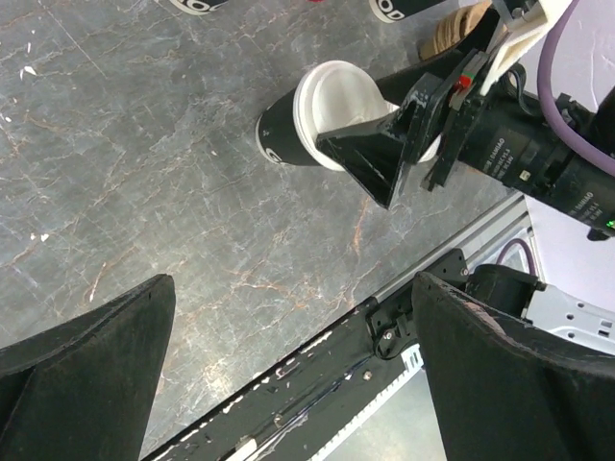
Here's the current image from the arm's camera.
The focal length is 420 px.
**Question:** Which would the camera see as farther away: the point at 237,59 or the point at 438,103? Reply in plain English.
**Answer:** The point at 237,59 is the more distant one.

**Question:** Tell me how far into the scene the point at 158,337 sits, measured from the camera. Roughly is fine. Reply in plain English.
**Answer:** 13 cm from the camera.

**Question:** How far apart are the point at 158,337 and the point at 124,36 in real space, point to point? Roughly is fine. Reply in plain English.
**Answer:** Around 32 cm.

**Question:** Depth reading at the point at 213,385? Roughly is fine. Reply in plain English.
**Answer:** The point at 213,385 sits about 40 cm away.

